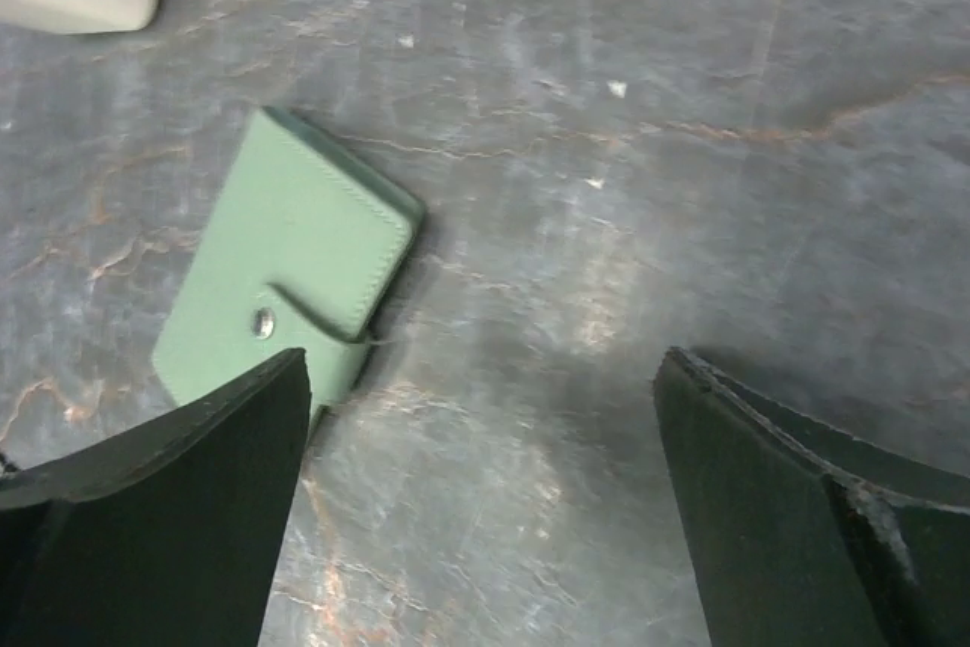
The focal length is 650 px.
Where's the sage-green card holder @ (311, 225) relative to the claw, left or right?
Left.

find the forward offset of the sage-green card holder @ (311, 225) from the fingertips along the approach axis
About 60 mm.

